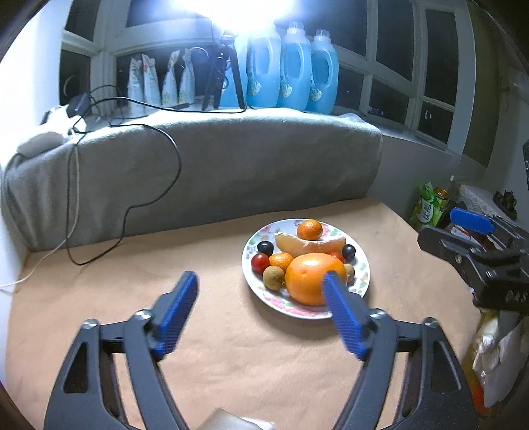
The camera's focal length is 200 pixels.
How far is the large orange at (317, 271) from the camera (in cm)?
23.1
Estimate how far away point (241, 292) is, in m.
0.259
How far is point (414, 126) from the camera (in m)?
1.354
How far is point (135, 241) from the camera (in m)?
0.310
